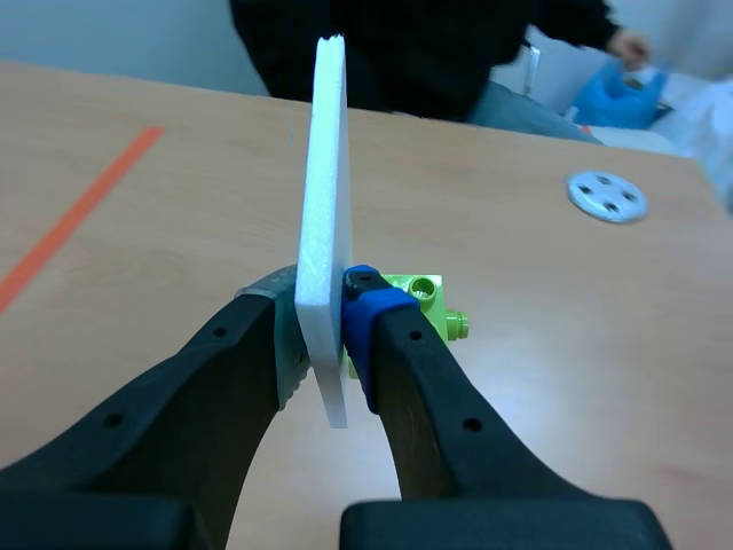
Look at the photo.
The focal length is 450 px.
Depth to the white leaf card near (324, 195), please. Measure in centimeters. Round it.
Approx. 10 cm
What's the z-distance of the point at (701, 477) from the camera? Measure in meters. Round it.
Approx. 0.28 m
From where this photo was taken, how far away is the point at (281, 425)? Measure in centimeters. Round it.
Approx. 28 cm
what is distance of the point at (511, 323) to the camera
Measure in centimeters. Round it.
Approx. 35 cm
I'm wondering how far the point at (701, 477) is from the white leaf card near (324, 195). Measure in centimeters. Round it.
Approx. 32 cm
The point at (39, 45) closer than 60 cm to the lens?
Nope
